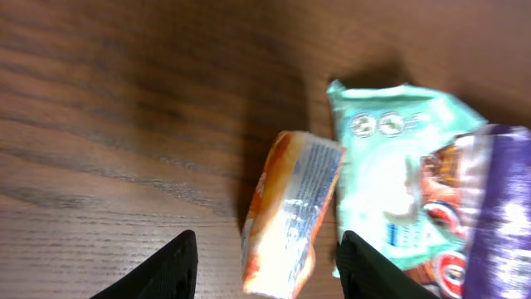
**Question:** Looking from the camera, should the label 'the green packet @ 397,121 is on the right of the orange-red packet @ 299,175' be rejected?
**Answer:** No.

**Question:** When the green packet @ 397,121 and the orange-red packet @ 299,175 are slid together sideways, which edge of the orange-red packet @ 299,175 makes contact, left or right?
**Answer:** Right.

